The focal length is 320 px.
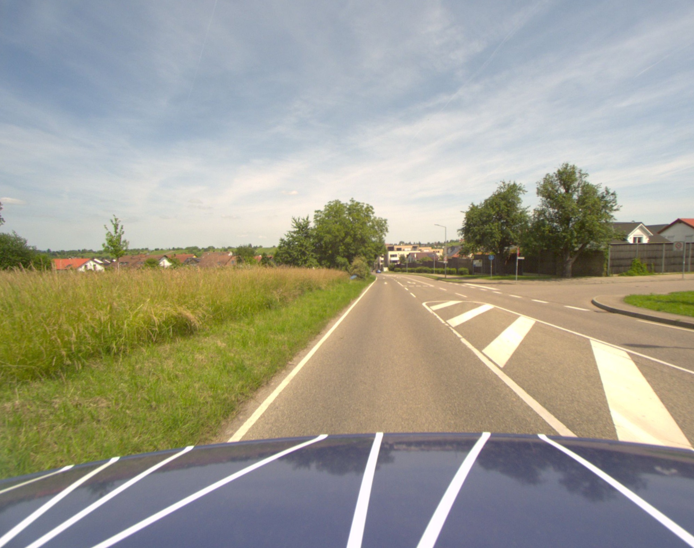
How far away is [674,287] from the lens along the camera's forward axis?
21.5 metres

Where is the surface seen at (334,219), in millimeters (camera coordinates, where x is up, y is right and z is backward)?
(8129, -1502, -47212)

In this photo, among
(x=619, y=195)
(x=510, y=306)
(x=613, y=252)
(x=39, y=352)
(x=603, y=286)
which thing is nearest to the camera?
(x=39, y=352)

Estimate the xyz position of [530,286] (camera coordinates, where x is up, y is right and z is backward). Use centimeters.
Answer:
(-112, 1672, -2697)

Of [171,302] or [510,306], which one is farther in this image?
[510,306]

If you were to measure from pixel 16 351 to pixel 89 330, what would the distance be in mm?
1241

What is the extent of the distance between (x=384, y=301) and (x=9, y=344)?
13.7 meters

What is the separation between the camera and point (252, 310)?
900 centimetres

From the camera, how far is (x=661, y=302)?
13.4 m

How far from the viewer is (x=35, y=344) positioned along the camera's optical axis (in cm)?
406

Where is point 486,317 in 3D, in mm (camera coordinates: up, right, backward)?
(-1489, 4802, -10312)

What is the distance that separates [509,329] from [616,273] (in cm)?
3037

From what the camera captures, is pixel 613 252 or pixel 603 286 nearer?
pixel 603 286

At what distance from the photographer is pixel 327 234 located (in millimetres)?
45040

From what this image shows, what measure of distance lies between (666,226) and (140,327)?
6960 centimetres

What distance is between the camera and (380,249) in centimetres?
4575

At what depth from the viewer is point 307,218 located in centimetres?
4647

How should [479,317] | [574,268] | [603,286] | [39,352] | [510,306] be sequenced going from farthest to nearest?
[574,268] → [603,286] → [510,306] → [479,317] → [39,352]

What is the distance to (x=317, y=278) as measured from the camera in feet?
60.2

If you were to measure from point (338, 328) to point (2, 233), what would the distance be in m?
63.0

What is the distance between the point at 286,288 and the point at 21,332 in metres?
8.43

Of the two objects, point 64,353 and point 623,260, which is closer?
point 64,353

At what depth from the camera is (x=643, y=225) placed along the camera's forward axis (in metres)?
40.5
